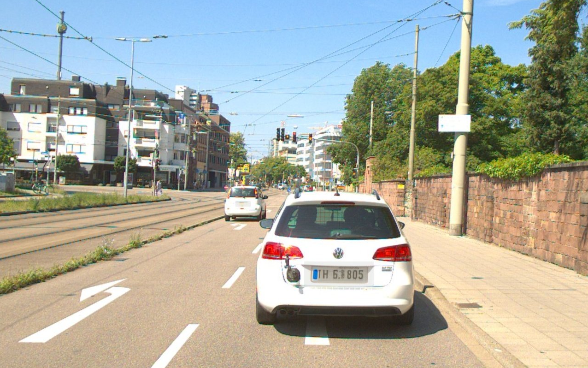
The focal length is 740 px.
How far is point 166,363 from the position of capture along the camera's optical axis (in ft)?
20.7

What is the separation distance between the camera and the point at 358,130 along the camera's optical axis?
74112 mm

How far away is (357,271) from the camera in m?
7.10

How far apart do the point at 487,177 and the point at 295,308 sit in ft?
49.9

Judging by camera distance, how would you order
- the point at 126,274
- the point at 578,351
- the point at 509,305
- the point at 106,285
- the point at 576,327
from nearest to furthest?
the point at 578,351
the point at 576,327
the point at 509,305
the point at 106,285
the point at 126,274

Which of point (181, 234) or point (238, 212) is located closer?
point (181, 234)

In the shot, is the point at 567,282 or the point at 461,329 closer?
the point at 461,329

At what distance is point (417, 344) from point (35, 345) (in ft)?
11.9

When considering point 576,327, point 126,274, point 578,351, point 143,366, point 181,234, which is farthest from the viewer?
point 181,234

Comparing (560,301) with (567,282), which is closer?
(560,301)

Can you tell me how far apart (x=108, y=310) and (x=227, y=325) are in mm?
1903

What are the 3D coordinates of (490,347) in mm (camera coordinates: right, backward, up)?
(1888, -7069, -1504)

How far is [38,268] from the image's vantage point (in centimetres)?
1187

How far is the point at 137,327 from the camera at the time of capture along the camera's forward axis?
8.10 meters

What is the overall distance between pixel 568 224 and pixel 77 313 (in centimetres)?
932

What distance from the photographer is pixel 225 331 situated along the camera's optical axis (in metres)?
7.90

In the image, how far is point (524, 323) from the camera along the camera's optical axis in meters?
8.20

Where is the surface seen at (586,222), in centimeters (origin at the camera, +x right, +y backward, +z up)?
(532, -1327, -66)

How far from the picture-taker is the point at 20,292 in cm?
1043

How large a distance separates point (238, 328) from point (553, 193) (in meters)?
9.45

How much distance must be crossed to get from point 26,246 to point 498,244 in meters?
11.2

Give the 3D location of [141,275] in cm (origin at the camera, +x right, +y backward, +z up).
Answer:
(-249, -1233, -143)

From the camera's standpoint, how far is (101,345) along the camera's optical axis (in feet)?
23.6
